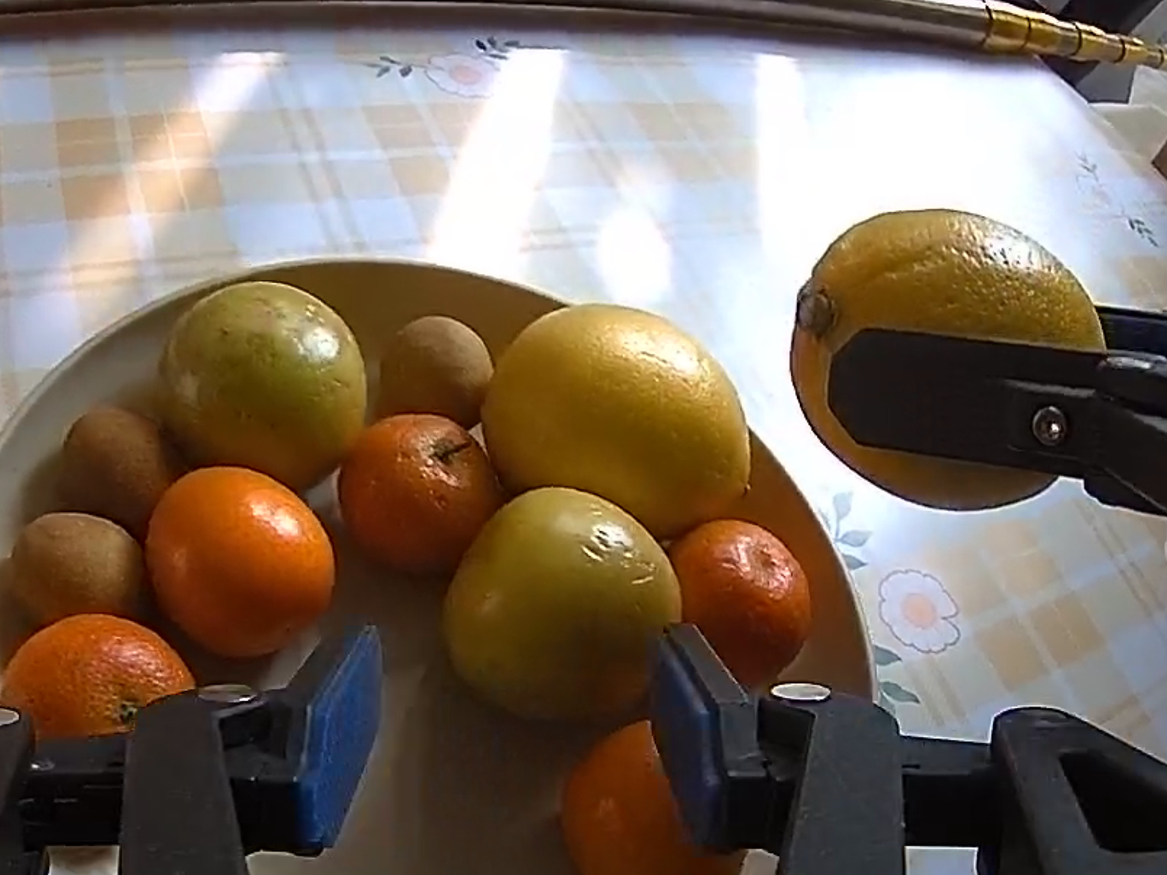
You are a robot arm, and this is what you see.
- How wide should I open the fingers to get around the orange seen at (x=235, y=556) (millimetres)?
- That'd be about 38 millimetres.
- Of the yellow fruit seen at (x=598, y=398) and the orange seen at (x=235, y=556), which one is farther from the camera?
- Farther: the yellow fruit
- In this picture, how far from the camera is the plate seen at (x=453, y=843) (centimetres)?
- 20.2 centimetres, roughly.
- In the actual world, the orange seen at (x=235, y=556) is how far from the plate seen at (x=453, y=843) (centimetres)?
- roughly 7.1 centimetres
